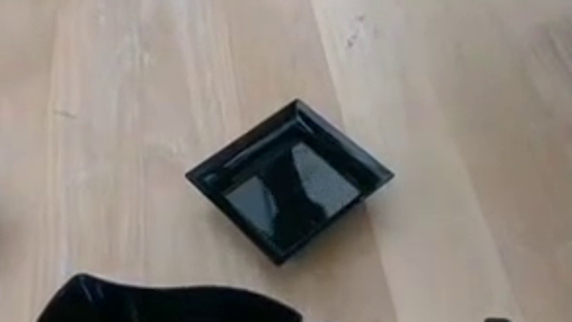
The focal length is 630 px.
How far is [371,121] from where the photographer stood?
298mm

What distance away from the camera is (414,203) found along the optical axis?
26.6 cm

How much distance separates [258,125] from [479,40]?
0.13 meters

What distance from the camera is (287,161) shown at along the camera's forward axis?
282 millimetres

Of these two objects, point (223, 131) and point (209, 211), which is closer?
point (209, 211)

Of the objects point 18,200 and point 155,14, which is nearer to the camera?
point 18,200

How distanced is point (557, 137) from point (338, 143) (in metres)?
0.10

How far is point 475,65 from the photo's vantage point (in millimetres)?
314

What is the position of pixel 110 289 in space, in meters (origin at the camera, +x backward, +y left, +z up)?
(-0.223, 0.061, -0.045)

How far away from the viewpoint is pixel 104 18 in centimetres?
37.1

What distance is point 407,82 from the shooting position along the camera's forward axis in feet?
1.02

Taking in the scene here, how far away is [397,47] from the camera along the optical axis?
0.33m

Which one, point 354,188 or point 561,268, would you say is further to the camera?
point 354,188

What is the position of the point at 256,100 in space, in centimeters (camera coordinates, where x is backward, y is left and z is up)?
(-31.6, 1.3, 2.9)

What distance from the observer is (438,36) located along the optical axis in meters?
0.33

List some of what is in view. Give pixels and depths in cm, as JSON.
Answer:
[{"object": "square plate", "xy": [289, 178], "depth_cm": 27.6}]

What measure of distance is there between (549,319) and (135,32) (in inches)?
10.19

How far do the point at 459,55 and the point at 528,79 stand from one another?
3.6cm
